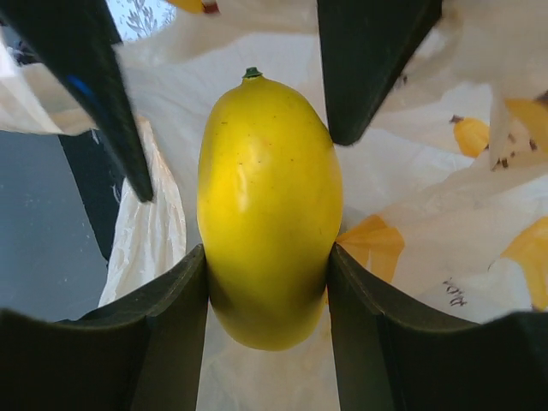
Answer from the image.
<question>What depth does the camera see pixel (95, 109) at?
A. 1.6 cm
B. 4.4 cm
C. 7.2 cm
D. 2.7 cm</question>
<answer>C</answer>
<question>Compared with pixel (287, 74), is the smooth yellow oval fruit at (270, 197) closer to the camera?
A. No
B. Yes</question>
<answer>B</answer>
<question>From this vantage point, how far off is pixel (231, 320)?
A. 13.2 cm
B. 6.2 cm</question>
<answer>A</answer>
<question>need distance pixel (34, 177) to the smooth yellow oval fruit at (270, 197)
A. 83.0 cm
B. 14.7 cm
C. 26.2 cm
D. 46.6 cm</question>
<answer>D</answer>
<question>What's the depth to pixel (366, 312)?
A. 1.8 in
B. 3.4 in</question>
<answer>B</answer>
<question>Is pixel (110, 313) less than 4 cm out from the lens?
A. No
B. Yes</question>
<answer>A</answer>
